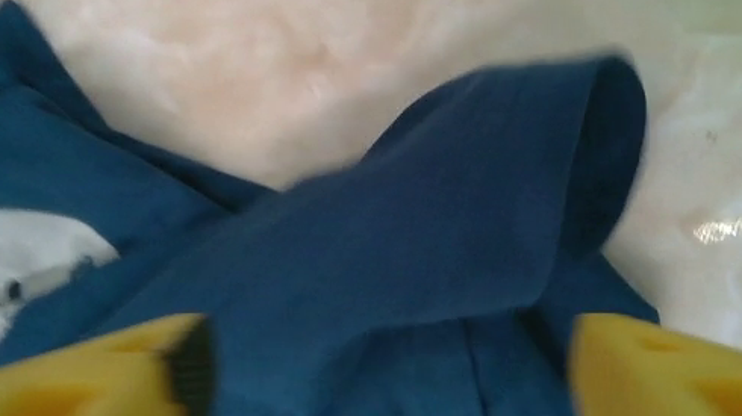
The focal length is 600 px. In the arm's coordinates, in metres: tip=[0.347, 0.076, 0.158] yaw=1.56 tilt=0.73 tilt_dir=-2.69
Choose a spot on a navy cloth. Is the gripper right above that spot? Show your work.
Navy cloth: at (368, 389)
Going straight down, the gripper lands at: (503, 292)
Offset right in the picture: about -0.053 m
Offset up in the picture: about -0.037 m
Picture right, in the arm's axes = (cos(yaw), sin(yaw)) = (cos(1.56), sin(1.56)) = (0.011, 1.000)
Picture up, in the arm's axes = (-sin(yaw), cos(yaw)) = (-1.000, 0.011)
Move = offset right * picture right + offset up * picture up = -0.053 * (0.011, 1.000) + (-0.037) * (-1.000, 0.011) = (0.036, -0.053) m
Goal = tip + move = (0.347, 0.076) + (0.036, -0.053) = (0.383, 0.023) m
Distance to move = sqrt(0.036^2 + (-0.053)^2) = 0.064 m
Lined up (within 0.02 m)? 0.064 >= 0.02, so no
